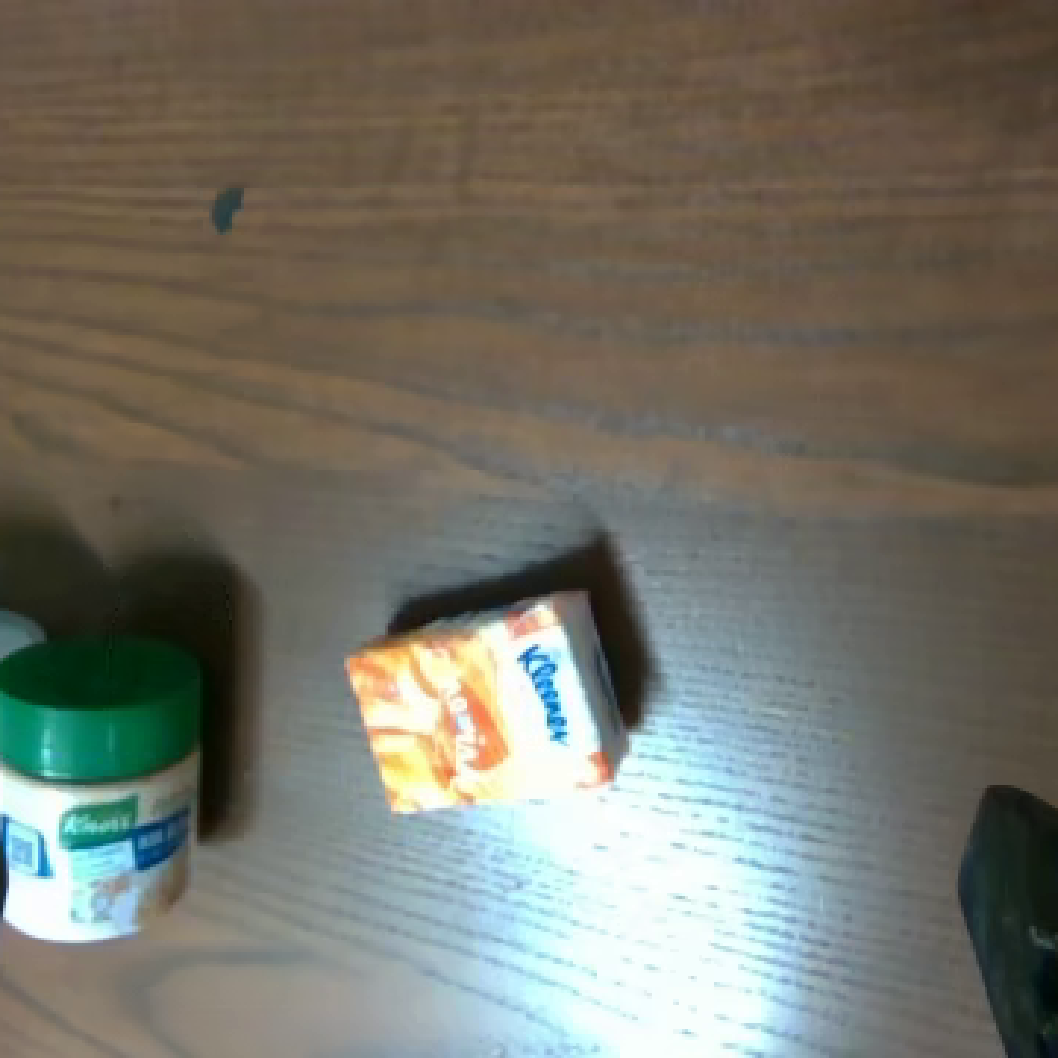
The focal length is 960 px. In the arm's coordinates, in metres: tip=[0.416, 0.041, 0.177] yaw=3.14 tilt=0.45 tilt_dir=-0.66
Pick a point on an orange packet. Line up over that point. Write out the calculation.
Orange packet: at (483, 689)
Where the gripper would land: (711, 550)
Offset right in the picture ≈ -0.057 m
Offset up in the picture ≈ -0.038 m
Picture right, in the arm's axes = (cos(yaw), sin(yaw)) = (cos(3.14), sin(3.14)) = (-1.000, 0.002)
Picture up, in the arm's axes = (-sin(yaw), cos(yaw)) = (-0.002, -1.000)
Move = offset right × picture right + offset up × picture up = -0.057 × (-1.000, 0.002) + (-0.038) × (-0.002, -1.000) = (0.057, 0.038) m
Goal = tip + move = (0.416, 0.041) + (0.057, 0.038) = (0.473, 0.079) m
Distance to move = √(0.057² + 0.038²) = 0.069 m
Lined up before moving (within 0.02 m)? 0.069 ≥ 0.02, so no
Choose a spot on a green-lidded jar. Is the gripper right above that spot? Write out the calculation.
Green-lidded jar: at (98, 695)
Where the gripper would land: (711, 550)
Offset right in the picture ≈ -0.179 m
Offset up in the picture ≈ -0.050 m
Picture right, in the arm's axes = (cos(yaw), sin(yaw)) = (cos(3.14), sin(3.14)) = (-1.000, 0.002)
Picture up, in the arm's axes = (-sin(yaw), cos(yaw)) = (-0.002, -1.000)
Move = offset right × picture right + offset up × picture up = -0.179 × (-1.000, 0.002) + (-0.050) × (-0.002, -1.000) = (0.179, 0.050) m
Goal = tip + move = (0.416, 0.041) + (0.179, 0.050) = (0.595, 0.091) m
Distance to move = √(0.179² + 0.050²) = 0.186 m
Lined up (within 0.02 m)? 0.186 ≥ 0.02, so no
